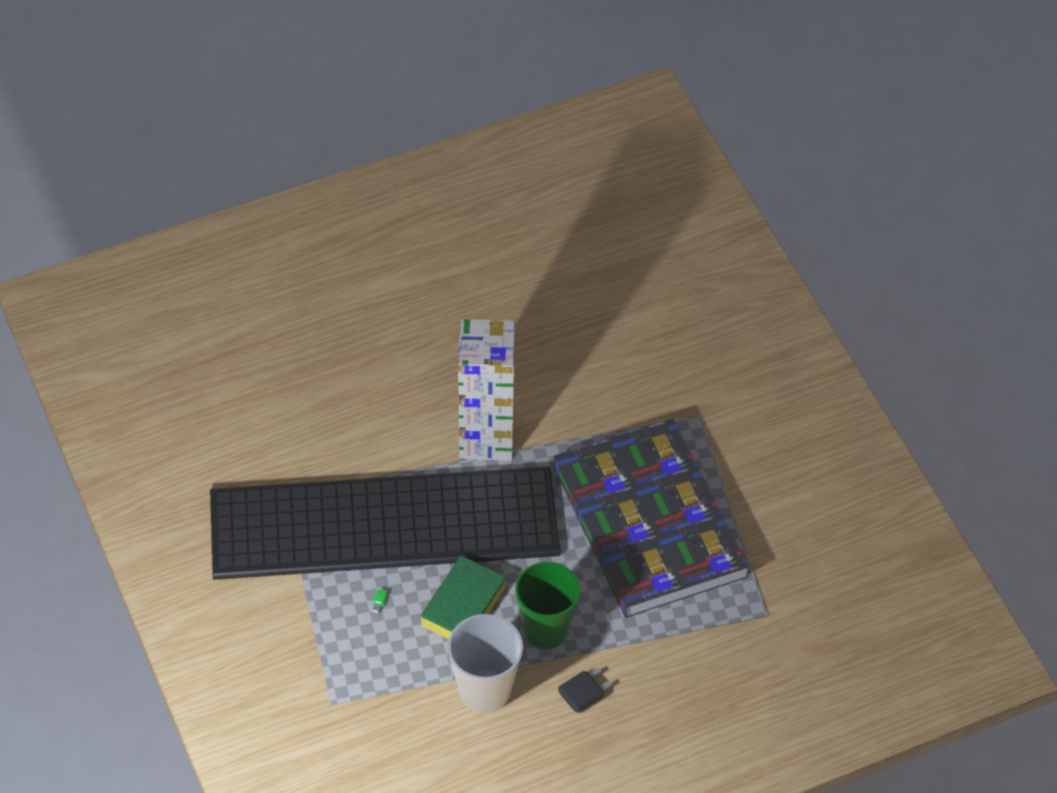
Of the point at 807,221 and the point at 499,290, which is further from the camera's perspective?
the point at 807,221

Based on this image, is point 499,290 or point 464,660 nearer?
point 464,660

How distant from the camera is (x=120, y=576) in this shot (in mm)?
3492

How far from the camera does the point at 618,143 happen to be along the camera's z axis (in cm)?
391.5

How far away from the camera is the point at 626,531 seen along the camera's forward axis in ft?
11.515

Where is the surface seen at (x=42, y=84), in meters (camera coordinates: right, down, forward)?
(-0.840, -0.540, 4.845)

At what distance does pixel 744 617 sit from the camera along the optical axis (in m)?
3.469

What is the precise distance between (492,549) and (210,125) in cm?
153.2

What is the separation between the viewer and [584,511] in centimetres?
352.6

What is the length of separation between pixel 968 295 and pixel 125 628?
148.0 centimetres

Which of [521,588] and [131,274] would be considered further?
[131,274]

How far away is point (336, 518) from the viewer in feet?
11.562

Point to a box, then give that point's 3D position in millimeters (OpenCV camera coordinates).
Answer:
(486, 389), at (-52, -9, 3471)

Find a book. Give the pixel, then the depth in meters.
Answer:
(649, 517), 3.523 meters

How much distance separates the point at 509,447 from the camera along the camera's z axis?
3.574 metres

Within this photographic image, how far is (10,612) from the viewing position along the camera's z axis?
4229 mm

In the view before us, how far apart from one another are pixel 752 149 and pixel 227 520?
5.199ft

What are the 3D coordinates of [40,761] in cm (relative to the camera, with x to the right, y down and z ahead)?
(-71.2, 53.2, 408.4)

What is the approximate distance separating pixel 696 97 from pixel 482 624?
1.729 m
